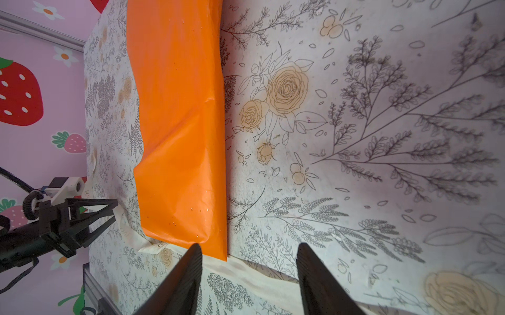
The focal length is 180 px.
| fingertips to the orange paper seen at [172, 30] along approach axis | 17.8 centimetres. |
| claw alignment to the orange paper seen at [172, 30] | Left by 8.4 centimetres, then up by 11.4 centimetres. |
